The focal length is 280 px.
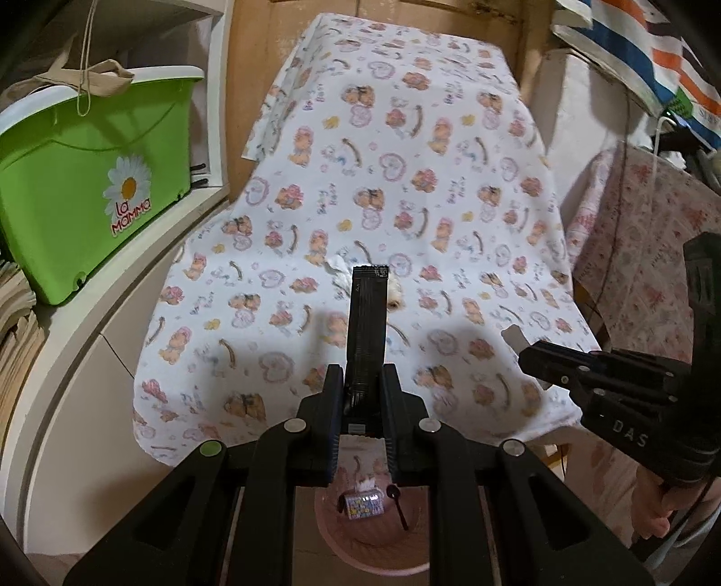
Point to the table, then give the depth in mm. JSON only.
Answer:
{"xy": [473, 135], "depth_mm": 282}

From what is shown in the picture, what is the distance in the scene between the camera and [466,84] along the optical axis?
247mm

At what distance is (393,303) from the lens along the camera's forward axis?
0.302 metres

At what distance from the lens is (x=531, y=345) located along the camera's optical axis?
15.5cm

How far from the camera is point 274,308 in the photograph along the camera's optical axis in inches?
11.41

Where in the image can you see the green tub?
(90, 180)

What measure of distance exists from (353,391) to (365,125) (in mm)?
292

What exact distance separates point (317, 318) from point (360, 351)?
15.9 centimetres

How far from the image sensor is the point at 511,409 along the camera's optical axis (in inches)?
8.68

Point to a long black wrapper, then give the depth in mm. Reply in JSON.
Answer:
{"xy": [368, 325], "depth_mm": 143}

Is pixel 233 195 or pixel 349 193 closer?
pixel 349 193

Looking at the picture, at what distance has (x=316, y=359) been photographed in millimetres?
246

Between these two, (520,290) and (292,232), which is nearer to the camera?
(292,232)

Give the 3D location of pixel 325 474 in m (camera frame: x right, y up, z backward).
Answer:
(-0.009, -0.047, -0.065)

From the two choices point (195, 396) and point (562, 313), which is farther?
point (562, 313)

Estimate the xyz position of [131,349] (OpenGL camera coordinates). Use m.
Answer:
(-0.339, -0.071, -0.306)

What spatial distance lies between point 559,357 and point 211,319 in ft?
1.010

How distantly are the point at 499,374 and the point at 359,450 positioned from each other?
0.163 m

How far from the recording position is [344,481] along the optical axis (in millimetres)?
482

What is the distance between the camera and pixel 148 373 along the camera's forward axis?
201 millimetres
